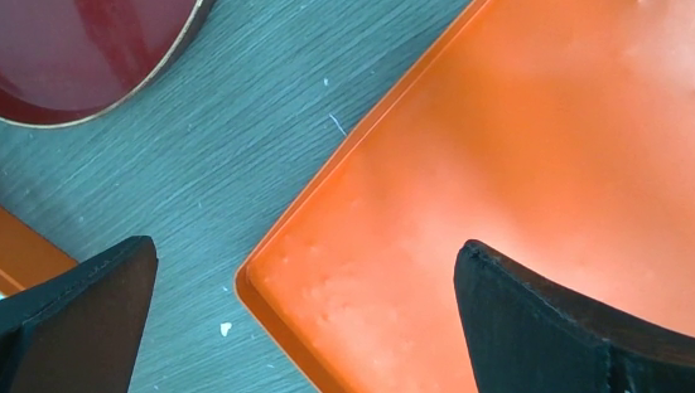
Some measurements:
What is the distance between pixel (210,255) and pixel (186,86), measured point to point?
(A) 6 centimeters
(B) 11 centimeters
(B)
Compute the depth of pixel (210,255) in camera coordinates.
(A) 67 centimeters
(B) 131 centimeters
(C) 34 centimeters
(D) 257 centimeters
(C)
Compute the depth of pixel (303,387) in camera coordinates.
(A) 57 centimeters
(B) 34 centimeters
(B)
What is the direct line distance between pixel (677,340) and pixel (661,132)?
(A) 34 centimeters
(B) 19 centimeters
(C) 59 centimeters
(B)
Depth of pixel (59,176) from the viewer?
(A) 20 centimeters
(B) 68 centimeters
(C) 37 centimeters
(C)
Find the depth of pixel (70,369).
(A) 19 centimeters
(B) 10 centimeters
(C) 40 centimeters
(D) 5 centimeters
(B)
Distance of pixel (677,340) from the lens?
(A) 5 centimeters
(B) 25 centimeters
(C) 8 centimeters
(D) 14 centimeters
(C)
